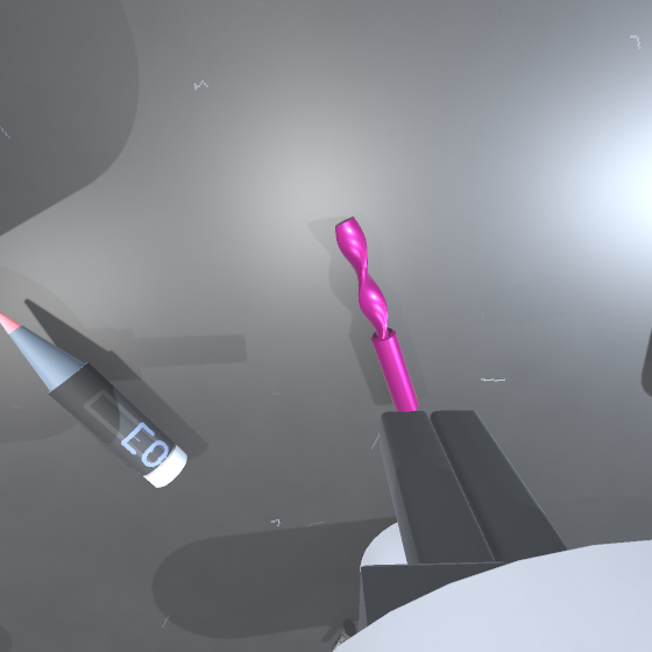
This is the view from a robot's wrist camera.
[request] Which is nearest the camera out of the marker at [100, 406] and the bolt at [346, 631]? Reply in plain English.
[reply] It looks like the marker is nearer.
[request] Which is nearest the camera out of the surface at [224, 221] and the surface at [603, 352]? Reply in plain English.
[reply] It looks like the surface at [224, 221] is nearer.
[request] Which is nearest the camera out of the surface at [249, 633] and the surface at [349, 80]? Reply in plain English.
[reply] It looks like the surface at [349, 80] is nearer.
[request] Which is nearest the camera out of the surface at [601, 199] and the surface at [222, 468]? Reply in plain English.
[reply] It looks like the surface at [601, 199] is nearer.
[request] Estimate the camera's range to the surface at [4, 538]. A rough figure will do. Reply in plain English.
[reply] The camera is 0.19 m from the surface at [4, 538].
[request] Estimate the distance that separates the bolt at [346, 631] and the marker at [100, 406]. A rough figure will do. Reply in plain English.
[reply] approx 0.19 m
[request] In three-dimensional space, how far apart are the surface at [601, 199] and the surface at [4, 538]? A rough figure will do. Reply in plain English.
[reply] Straight line: 0.32 m.
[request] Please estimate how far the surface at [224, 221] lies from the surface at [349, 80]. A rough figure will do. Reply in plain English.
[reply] Around 0.07 m, point to point.
